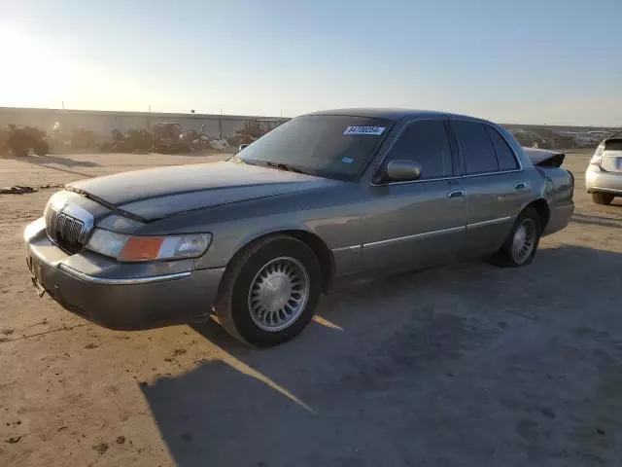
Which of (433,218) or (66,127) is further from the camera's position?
(66,127)

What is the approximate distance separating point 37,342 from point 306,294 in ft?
5.92

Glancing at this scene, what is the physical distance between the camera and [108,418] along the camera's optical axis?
262 centimetres

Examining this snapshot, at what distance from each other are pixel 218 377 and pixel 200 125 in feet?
189

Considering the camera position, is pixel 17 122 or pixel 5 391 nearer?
pixel 5 391

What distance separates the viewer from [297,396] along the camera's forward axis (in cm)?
289

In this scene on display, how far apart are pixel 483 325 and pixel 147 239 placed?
259cm

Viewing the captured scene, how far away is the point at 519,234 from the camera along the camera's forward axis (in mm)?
5582

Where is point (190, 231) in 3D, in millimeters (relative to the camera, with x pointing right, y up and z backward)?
(-689, 14, -2973)

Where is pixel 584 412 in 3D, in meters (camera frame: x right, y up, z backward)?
(1.49, -0.97, -2.82)

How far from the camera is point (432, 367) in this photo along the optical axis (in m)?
3.28

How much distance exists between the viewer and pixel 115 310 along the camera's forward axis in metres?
2.83

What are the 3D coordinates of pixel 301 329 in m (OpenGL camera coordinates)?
(-0.06, -0.67, -3.64)

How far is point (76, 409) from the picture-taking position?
269cm

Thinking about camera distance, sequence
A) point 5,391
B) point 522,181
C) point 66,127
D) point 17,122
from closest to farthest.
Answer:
point 5,391, point 522,181, point 66,127, point 17,122

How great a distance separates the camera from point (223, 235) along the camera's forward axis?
10.1 feet

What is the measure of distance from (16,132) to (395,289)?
2275cm

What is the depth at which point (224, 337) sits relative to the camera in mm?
3631

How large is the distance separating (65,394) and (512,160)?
459cm

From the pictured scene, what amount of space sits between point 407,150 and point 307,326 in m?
1.64

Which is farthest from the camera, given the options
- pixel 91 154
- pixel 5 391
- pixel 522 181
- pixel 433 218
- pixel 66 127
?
pixel 66 127

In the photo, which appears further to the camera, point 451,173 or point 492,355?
point 451,173

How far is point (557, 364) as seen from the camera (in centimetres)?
338
